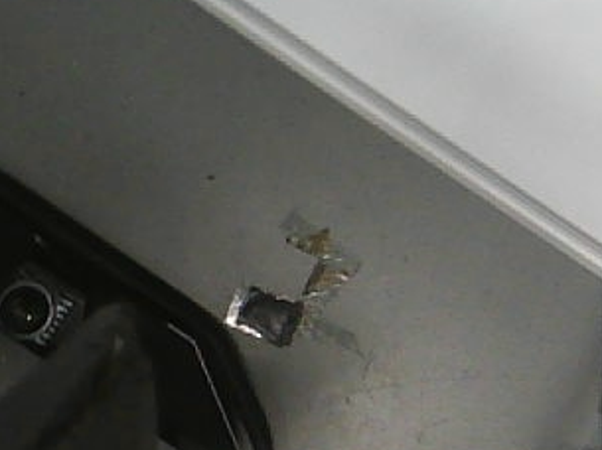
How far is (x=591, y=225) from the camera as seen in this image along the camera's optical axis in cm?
40.0

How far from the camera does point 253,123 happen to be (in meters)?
1.103

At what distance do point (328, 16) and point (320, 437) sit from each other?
0.771 metres

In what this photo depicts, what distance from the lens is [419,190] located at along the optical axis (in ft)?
3.598

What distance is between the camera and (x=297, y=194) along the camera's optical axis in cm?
110.2

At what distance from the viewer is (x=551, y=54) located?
1.125 feet

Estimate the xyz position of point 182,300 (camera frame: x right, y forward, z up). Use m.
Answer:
(-0.128, 1.085, -0.081)

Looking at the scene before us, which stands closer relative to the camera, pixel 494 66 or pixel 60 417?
pixel 60 417

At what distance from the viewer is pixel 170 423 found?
945mm

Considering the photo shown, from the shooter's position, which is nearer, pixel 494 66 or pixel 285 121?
pixel 494 66

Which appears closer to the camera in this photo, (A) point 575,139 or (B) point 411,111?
(A) point 575,139

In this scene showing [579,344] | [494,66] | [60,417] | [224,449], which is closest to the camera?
[60,417]

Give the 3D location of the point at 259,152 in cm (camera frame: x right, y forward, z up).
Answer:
(-4.7, 110.3, 8.1)

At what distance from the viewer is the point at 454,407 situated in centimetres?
109.4

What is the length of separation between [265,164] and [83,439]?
1.012 metres

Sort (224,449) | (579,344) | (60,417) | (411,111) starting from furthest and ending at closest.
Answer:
(579,344) > (224,449) > (411,111) > (60,417)

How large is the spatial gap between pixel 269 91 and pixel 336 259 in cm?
20.4

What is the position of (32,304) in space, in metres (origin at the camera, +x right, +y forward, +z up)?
(-0.238, 0.906, -0.069)

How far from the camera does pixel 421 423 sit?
1094mm

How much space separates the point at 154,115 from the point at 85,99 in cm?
7.9

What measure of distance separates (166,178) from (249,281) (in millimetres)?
148

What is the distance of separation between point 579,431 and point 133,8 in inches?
27.02

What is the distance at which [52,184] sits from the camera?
110.8cm
